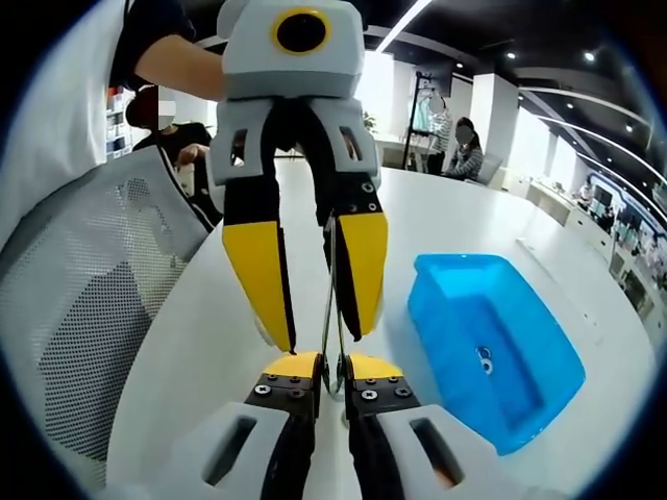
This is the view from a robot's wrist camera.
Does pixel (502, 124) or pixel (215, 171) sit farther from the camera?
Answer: Pixel (502, 124) is further.
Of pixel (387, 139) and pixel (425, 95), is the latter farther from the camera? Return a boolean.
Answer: False
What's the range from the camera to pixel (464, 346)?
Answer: Around 0.4 ft.
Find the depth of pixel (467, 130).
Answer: Estimated at 5.0 ft.
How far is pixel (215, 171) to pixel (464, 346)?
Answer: Estimated: 0.5 ft.
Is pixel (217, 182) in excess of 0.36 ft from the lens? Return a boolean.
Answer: False
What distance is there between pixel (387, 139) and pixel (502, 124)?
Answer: Estimated: 8.5 ft.
